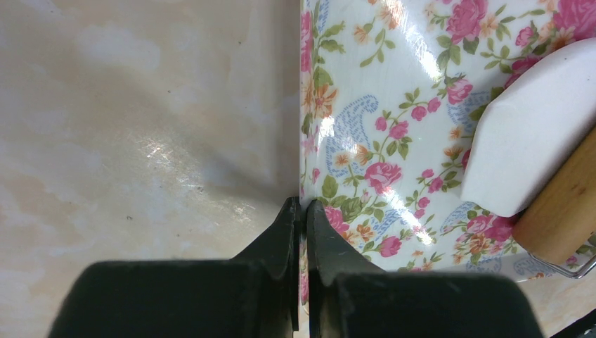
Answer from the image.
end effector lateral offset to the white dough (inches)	right by 4
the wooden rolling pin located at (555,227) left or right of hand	right
